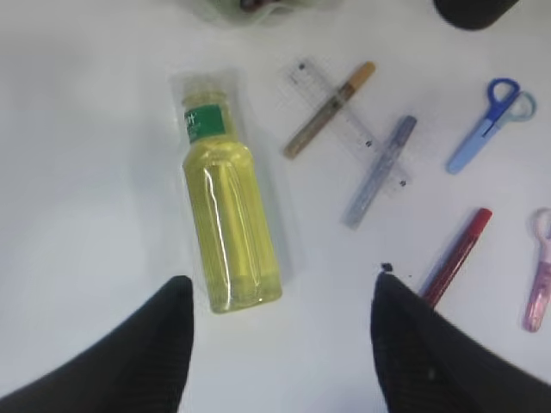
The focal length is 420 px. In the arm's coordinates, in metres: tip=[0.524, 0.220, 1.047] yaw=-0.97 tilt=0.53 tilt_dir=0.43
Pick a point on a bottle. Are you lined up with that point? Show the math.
Bottle: at (238, 254)
Going straight down, the gripper lands at: (252, 273)
Gap right in the image ≈ -0.013 m
Gap up in the image ≈ 0.015 m
Image right, in the arm's axes = (cos(yaw), sin(yaw)) = (cos(-0.97), sin(-0.97)) = (0.565, -0.825)
Image up, in the arm's axes = (-sin(yaw), cos(yaw)) = (0.825, 0.565)
Move = gap right × image right + gap up × image up = -0.013 × (0.565, -0.825) + 0.015 × (0.825, 0.565) = (0.005, 0.019) m
Goal = tip + move = (0.524, 0.220) + (0.005, 0.019) = (0.529, 0.239) m
Length of the move = √(0.005² + 0.019²) = 0.01965 m
Lined up (within 0.02 m)? 0.01965 < 0.02, so yes
